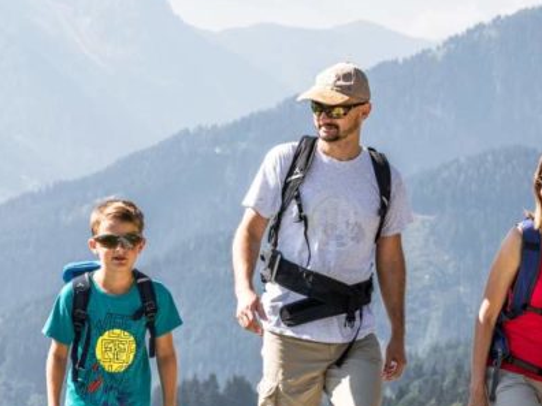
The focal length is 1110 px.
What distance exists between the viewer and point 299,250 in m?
8.10

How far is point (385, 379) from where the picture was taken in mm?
8297

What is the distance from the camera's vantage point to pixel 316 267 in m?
8.09

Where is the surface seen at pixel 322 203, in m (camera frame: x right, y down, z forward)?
(0.37, 0.00, 8.10)

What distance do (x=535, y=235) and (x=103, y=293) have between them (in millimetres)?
3095

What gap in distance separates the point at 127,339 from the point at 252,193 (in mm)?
1419

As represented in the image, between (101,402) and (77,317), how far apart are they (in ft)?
2.13

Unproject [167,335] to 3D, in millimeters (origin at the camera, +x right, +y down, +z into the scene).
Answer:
(-778, 1000, 8294)

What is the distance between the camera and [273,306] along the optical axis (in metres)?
8.20

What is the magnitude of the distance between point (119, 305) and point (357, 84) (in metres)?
2.36

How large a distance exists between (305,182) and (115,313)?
1.70 meters

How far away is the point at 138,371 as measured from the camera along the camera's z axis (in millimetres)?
8158

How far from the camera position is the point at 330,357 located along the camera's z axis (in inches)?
323

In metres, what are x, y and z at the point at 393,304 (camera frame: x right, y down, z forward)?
(0.92, 0.77, 8.41)

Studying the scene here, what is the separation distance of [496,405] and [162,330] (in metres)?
2.43

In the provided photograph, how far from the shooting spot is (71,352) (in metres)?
8.17

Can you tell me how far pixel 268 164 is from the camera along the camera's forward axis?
8.19 metres

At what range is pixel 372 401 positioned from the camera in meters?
8.10
